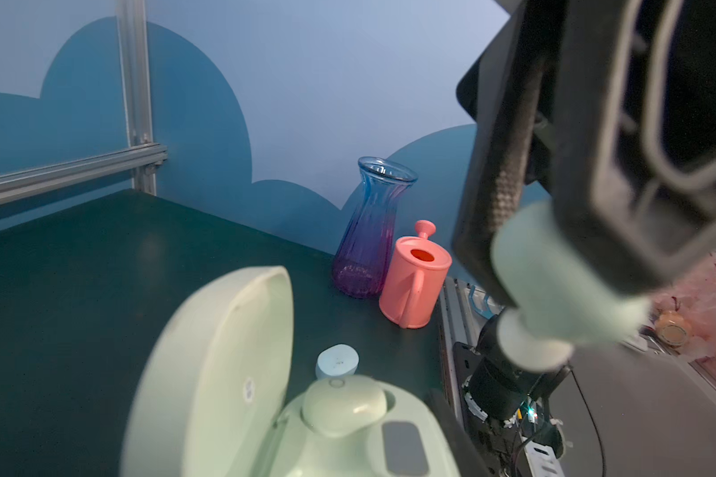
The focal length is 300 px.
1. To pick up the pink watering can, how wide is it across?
8.9 cm
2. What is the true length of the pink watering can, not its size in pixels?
20.1 cm
